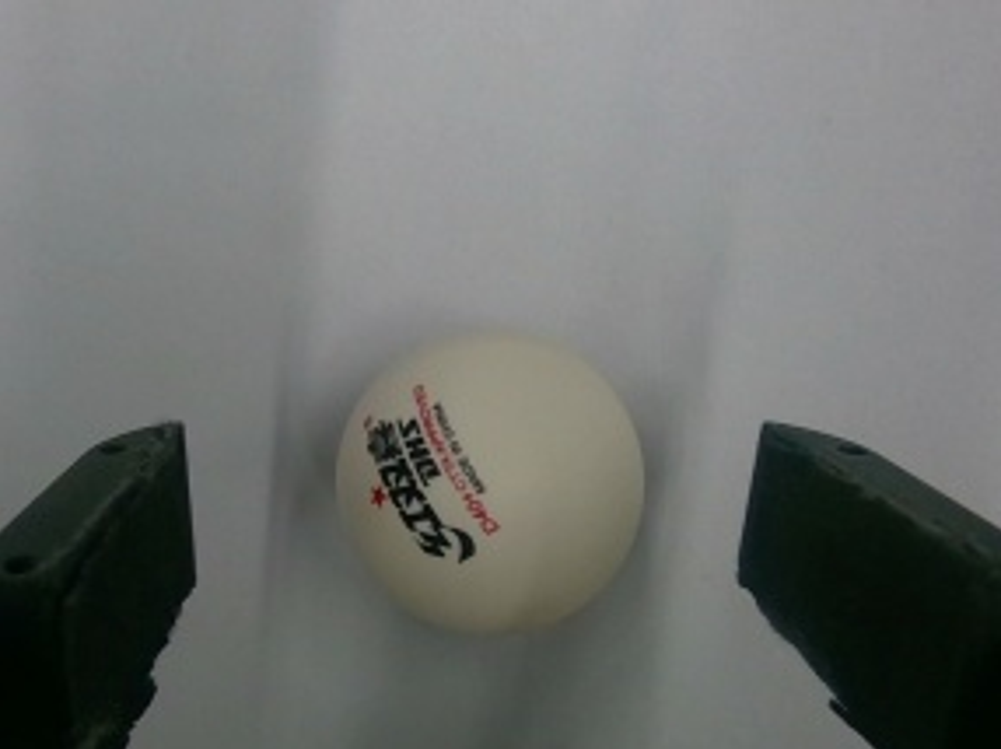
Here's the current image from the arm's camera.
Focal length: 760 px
Prompt: Tell me how wide the white ball located at <491, 484> is. (in cm) No need to be exact.
Response: 4 centimeters

Prompt: How far off is the white ball located at <491, 484> from whoever took this picture? (in cm) No need to be exact.
Response: 9 centimeters

